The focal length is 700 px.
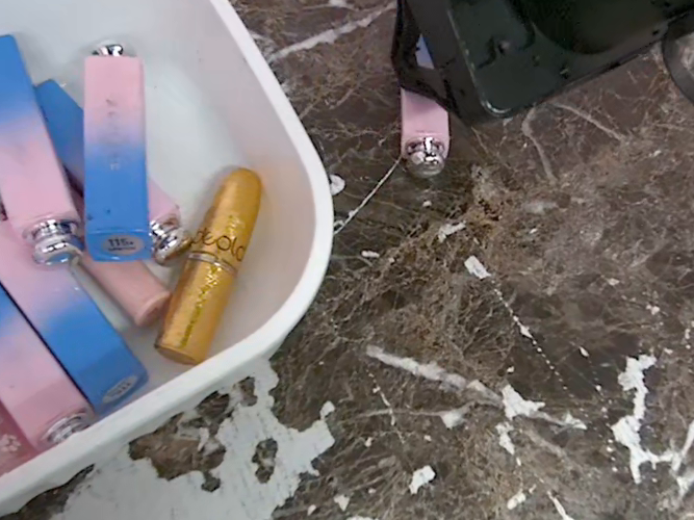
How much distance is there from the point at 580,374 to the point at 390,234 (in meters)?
0.10

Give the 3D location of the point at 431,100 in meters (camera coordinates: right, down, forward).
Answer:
(0.037, -0.061, 0.290)

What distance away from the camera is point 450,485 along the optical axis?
0.26 m

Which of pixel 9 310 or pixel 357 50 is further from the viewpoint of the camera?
pixel 357 50

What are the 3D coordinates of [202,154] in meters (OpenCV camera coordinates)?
(-0.056, -0.040, 0.303)

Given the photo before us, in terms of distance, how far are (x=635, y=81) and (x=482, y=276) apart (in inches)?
5.13

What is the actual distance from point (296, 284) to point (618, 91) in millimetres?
205

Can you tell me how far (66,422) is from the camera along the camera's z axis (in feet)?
0.82

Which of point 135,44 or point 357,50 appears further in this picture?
point 357,50

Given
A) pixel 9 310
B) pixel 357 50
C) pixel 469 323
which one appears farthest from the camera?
pixel 357 50

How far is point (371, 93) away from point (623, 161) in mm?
122

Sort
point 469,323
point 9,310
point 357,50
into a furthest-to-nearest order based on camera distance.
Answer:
point 357,50 → point 469,323 → point 9,310

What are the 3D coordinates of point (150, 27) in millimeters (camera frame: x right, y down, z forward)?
(-73, -84, 291)

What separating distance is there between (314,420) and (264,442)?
0.064 ft

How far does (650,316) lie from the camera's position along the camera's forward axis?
11.43 inches

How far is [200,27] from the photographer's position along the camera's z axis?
0.27 m

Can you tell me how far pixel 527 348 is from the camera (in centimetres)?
28.3

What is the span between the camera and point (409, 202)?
30.4 centimetres

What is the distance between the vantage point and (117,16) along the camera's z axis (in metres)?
0.29

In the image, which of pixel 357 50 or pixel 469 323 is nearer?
pixel 469 323

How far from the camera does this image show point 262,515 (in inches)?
10.11

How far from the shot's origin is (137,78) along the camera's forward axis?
0.894 feet
